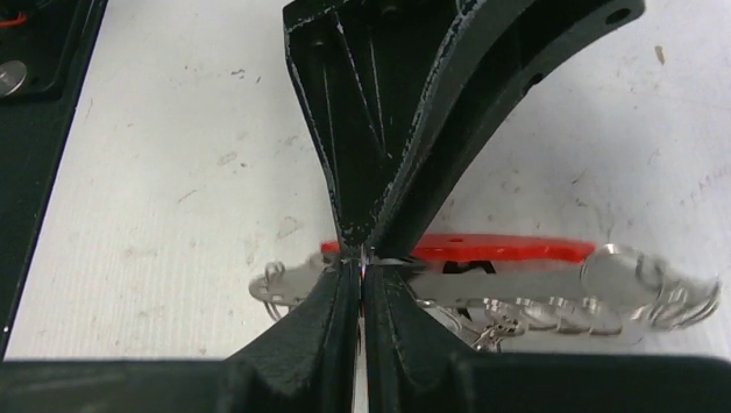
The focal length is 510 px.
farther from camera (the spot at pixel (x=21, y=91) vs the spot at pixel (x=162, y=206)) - The spot at pixel (x=21, y=91)
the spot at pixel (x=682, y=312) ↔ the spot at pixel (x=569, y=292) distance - 45 mm
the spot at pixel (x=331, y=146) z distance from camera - 169 mm
